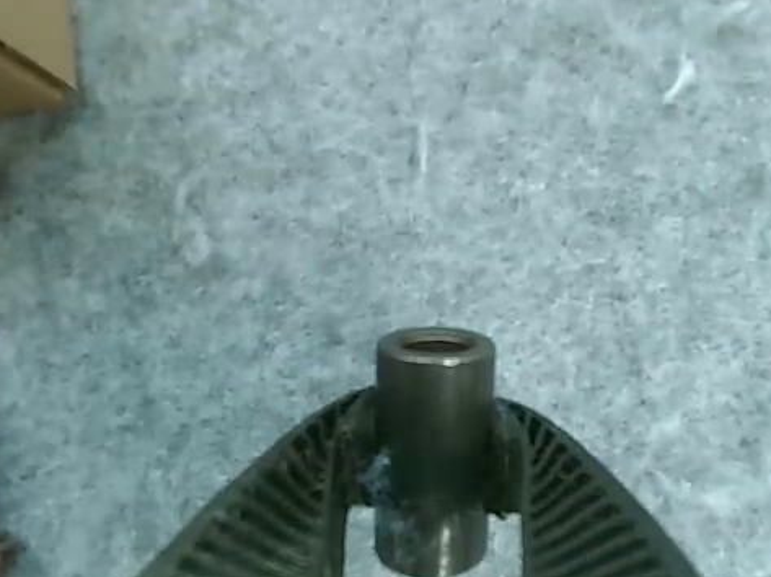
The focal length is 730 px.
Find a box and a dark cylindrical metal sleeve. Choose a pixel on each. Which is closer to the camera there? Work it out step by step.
Box: at (5, 61), depth ≈ 14.3 cm
Dark cylindrical metal sleeve: at (436, 372), depth ≈ 10.9 cm
Comparison: 10.9 < 14.3
Closer to the camera: dark cylindrical metal sleeve
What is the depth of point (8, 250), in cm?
16.5
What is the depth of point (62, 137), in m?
0.168
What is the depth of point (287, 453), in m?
0.104
